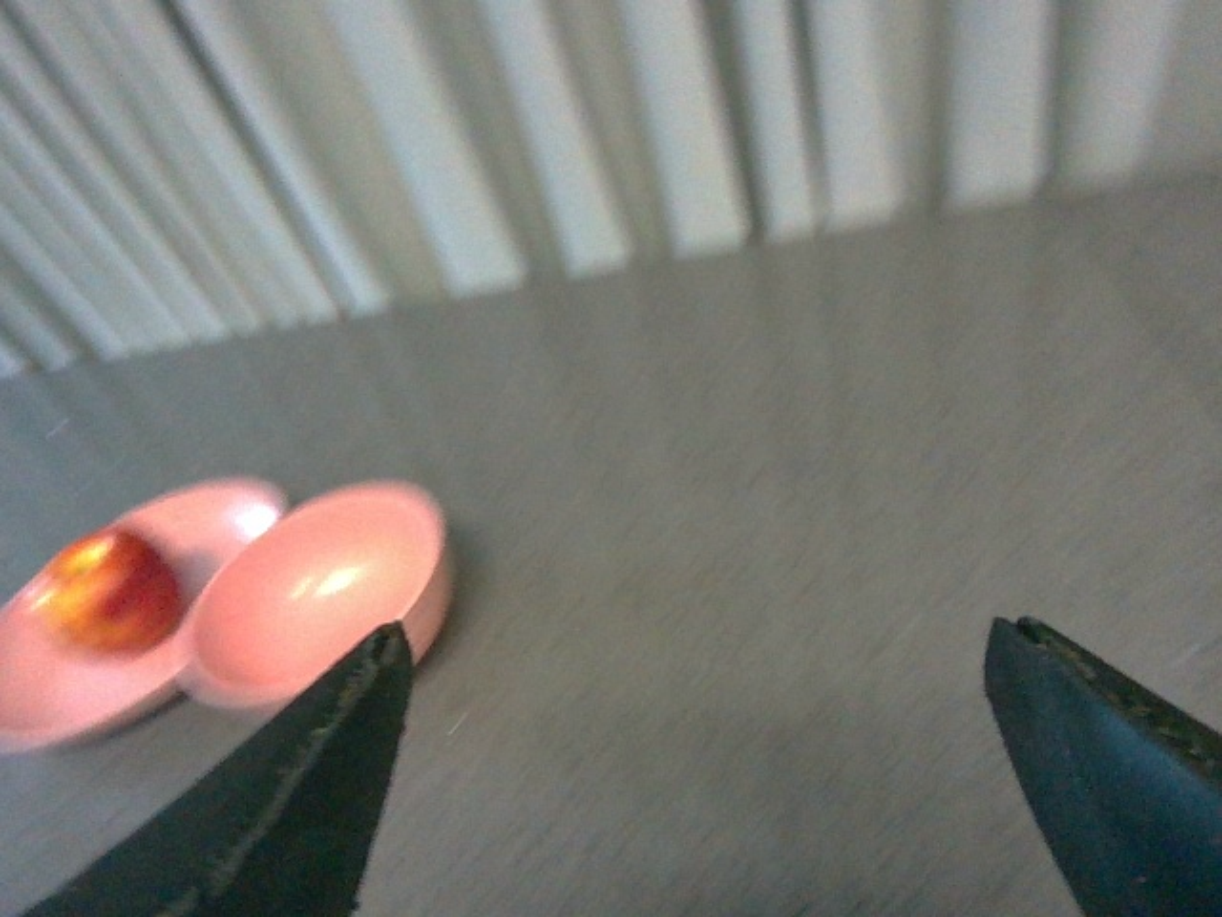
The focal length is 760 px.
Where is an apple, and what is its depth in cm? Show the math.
Location: (113, 587)
Edge pixels: (71, 549), (147, 650)
Apparent size = √((147 − 71)² + (650 − 549)²) = 126 px
Real size ≈ 7.1 cm
Depth = focal length × real size / apparent size = 760 × 7.1 / 126 = 42.8 cm
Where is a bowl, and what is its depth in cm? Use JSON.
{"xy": [323, 591], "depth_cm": 43.4}
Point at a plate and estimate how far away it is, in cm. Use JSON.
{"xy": [58, 692], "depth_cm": 44.8}
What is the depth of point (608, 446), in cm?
49.7
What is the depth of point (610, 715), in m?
0.341
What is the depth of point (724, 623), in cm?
36.3
